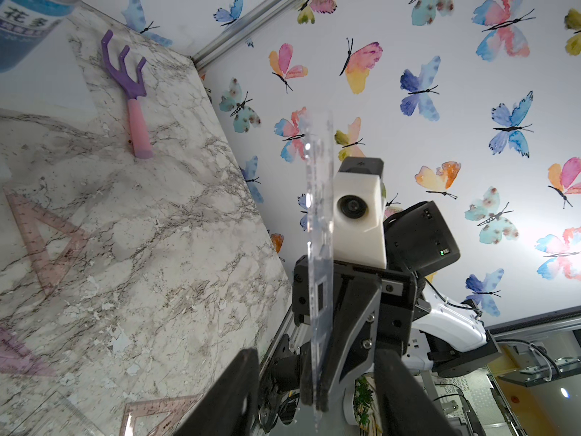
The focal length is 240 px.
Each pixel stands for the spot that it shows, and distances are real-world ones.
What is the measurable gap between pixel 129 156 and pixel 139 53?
0.25m

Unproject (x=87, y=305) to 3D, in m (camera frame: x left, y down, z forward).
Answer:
(0.241, 0.098, 0.319)

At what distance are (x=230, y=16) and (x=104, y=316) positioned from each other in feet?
2.28

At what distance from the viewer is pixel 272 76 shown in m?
0.74

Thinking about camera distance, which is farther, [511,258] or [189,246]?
[511,258]

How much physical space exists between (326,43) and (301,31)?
0.08 metres

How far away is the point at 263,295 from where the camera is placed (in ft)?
2.12

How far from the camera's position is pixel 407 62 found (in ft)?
2.03

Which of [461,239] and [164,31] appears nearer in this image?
[164,31]

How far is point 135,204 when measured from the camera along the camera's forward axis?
1.373 feet

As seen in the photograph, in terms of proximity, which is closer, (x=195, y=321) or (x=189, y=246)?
(x=195, y=321)

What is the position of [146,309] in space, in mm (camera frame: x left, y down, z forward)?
(205, 124, 376)

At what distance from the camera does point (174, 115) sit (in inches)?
22.70

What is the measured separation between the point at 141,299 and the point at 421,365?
0.48 meters

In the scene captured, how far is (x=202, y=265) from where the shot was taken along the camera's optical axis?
499 mm

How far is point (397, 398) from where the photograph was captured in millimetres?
66

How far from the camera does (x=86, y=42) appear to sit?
0.45 meters
